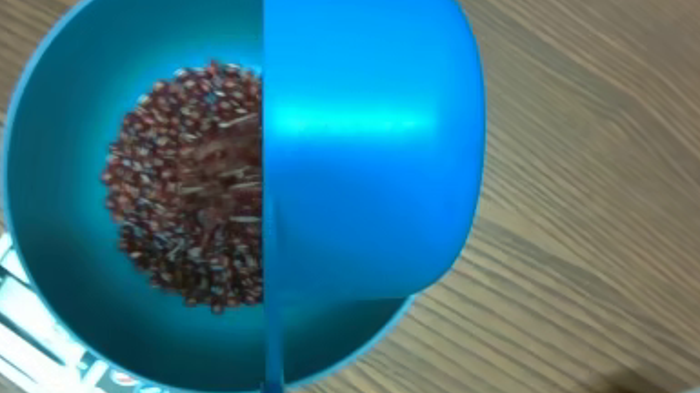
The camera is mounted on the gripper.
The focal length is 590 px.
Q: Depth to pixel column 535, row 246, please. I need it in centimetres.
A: About 34.8 centimetres.
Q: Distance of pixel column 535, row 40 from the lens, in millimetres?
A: About 362 millimetres.
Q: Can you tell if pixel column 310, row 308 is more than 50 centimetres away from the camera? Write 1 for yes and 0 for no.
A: 0
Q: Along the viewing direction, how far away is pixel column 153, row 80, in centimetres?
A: About 26.8 centimetres.
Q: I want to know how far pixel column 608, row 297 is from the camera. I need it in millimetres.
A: About 354 millimetres.
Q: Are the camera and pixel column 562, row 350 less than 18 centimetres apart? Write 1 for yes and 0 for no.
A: 0
